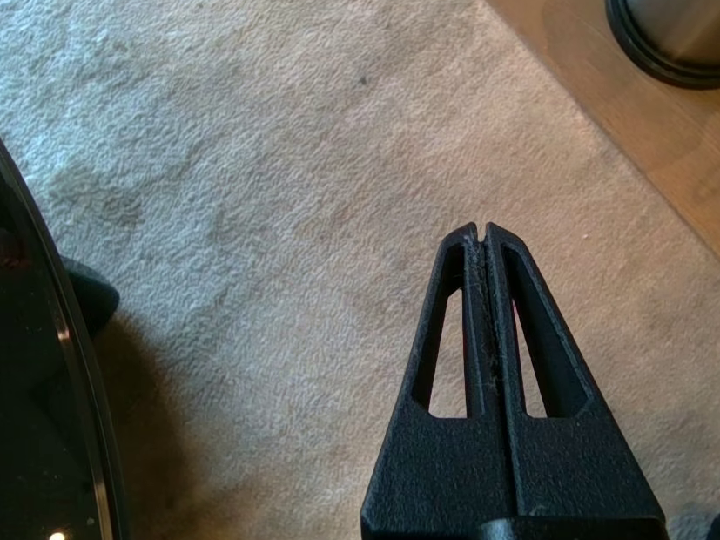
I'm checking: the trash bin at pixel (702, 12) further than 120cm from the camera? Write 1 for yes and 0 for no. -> 0
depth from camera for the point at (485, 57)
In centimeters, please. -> about 69.6cm
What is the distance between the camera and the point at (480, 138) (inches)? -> about 26.9in
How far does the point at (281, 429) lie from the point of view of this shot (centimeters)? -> about 67.6cm
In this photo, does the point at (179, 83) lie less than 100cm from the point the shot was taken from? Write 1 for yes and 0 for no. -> 1
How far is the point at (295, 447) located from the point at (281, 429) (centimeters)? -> about 2.6cm
